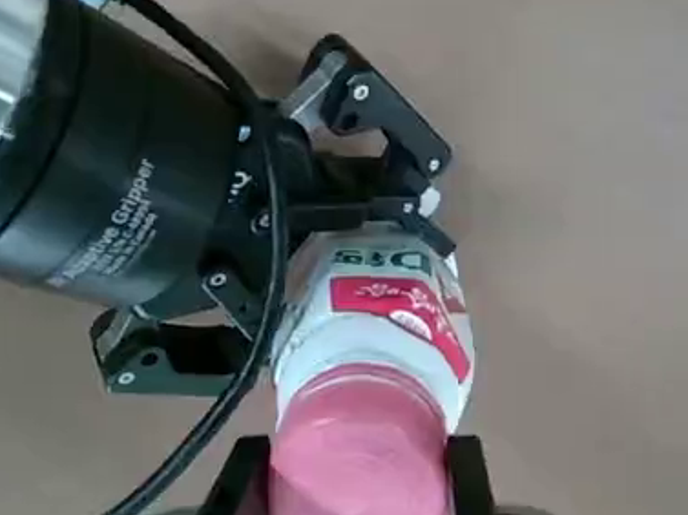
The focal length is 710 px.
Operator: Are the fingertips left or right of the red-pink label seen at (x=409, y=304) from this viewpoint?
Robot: left
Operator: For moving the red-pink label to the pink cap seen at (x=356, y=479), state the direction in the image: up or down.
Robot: down
